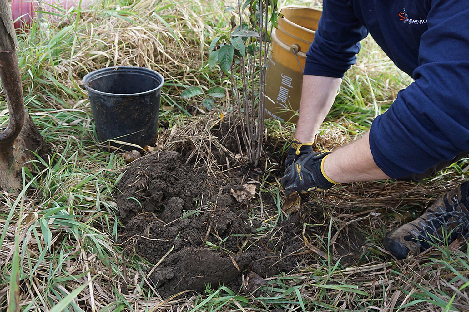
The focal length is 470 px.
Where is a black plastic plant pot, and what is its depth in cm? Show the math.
Location: (125, 104)
Endpoints: (114, 68), (137, 148)
Size in the image = √((137 − 114)² + (148 − 68)²) = 83 px
Real size ≈ 23.9 cm
Distance = focal length × real size ÷ size in the image = 470 × 23.9 ÷ 83 = 135.3 cm
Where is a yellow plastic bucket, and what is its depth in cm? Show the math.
Location: (289, 61)
Endpoints: (278, 119), (300, 7)
Size in the image = √((300 − 278)² + (119 − 7)²) = 114 px
Real size ≈ 37.6 cm
Distance = focal length × real size ÷ size in the image = 470 × 37.6 ÷ 114 = 155.0 cm
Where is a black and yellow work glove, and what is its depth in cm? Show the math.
Location: (307, 175)
Endpoints: (283, 186), (330, 153)
Size in the image = √((330 − 283)² + (186 − 153)²) = 57 px
Real size ≈ 14.2 cm
Distance = focal length × real size ÷ size in the image = 470 × 14.2 ÷ 57 = 117.1 cm
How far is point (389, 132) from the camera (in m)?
0.940
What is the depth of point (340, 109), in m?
1.650
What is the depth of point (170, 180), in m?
1.208
